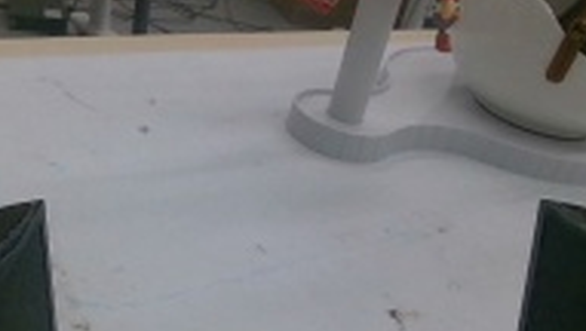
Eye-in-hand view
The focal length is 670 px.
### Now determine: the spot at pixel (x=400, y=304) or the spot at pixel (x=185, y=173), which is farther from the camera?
The spot at pixel (x=185, y=173).

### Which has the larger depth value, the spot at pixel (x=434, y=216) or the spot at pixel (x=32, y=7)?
The spot at pixel (x=32, y=7).

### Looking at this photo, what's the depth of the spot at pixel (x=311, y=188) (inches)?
12.7 inches.

